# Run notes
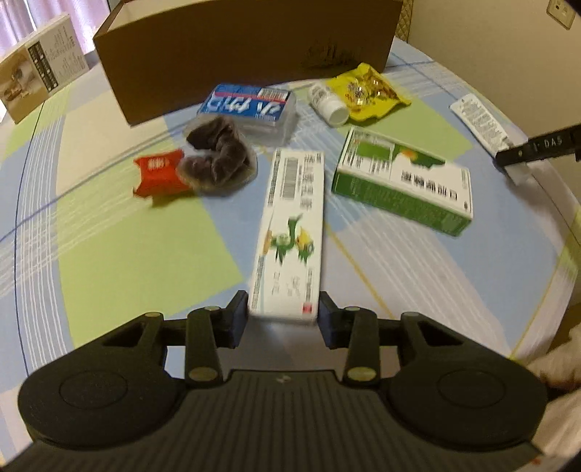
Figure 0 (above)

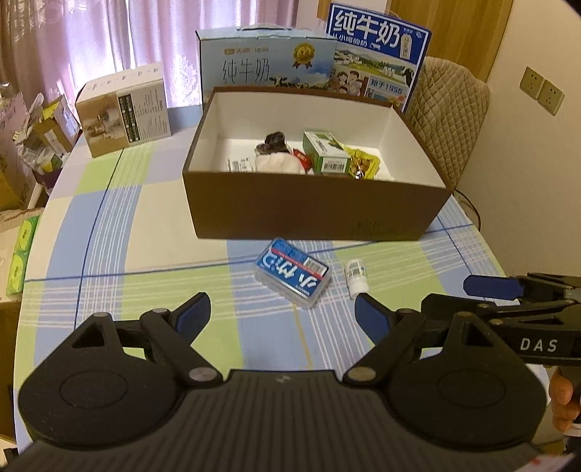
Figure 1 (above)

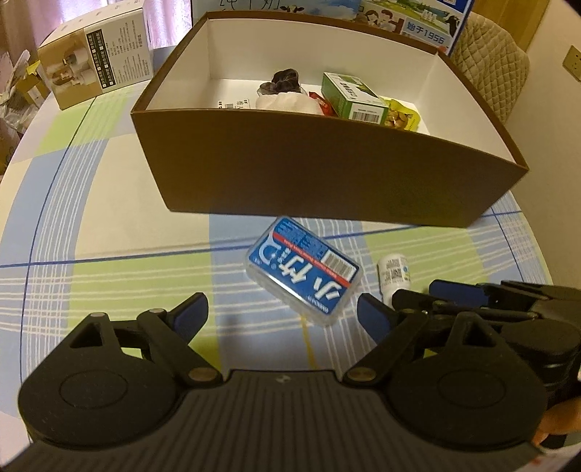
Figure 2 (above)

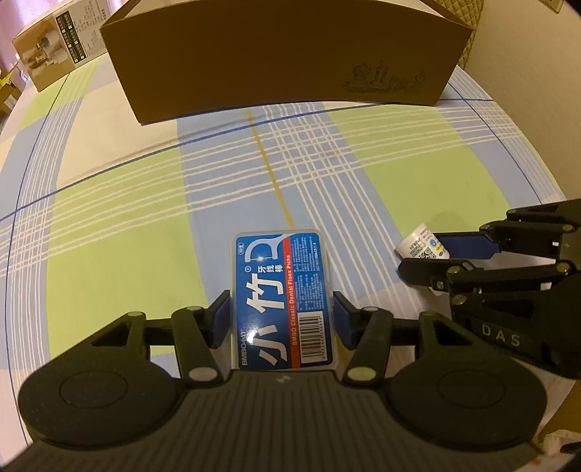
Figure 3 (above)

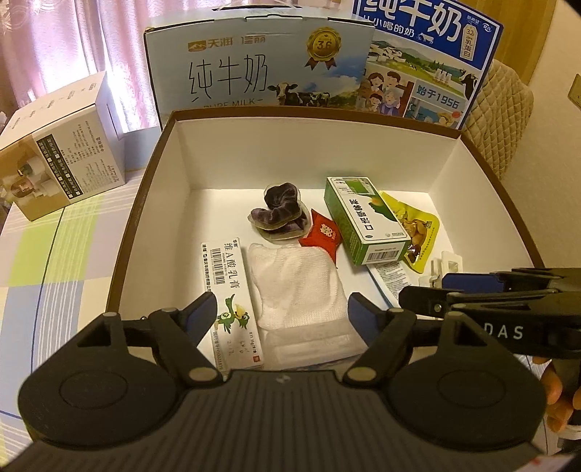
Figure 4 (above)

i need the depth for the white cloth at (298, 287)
217 mm
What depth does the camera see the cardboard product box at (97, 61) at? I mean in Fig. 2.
277 mm
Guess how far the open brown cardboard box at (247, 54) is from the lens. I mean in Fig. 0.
237 mm
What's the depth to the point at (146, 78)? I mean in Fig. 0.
212 mm
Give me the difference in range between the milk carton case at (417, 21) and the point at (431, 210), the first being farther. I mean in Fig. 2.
97 mm
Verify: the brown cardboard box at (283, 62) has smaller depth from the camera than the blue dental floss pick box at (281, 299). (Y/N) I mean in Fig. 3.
N
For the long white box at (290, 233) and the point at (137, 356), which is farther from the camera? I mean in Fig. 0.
the long white box at (290, 233)
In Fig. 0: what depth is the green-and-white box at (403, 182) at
182 mm
